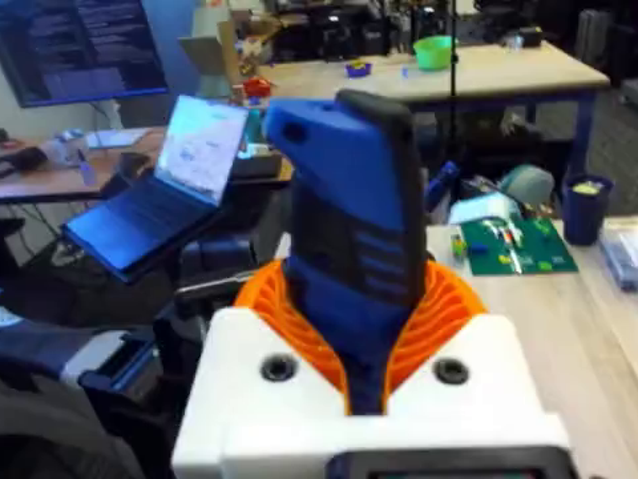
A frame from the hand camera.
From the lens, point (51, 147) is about 175.9 cm away.
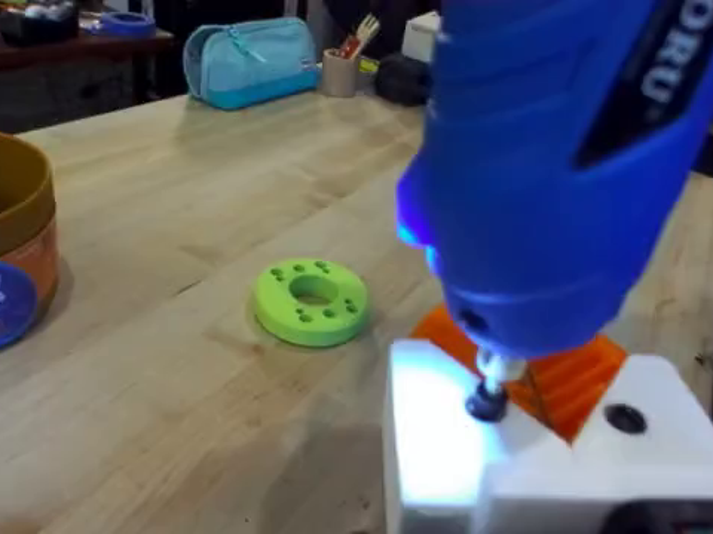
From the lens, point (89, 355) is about 35.8 cm away.
